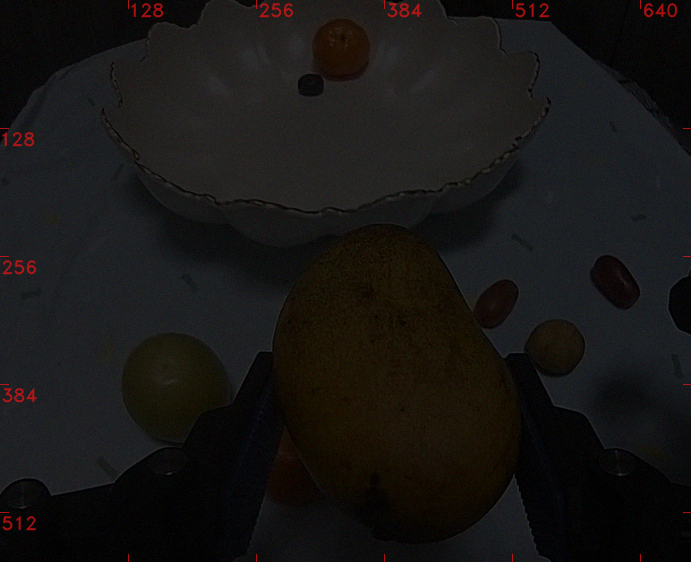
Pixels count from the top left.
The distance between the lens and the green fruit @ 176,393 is 195mm.
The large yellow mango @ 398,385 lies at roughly 92mm from the camera.
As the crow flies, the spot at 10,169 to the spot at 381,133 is 285mm.
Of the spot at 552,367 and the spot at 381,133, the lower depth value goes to the spot at 552,367.
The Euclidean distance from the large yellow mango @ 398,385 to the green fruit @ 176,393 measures 131mm.
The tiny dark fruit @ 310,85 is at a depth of 374mm.
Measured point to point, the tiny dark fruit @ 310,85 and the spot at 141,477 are 350mm apart.
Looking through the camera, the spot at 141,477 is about 75mm away.
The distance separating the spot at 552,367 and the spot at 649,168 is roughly 209mm.
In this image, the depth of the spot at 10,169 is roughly 327mm.
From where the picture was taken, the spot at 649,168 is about 334mm away.
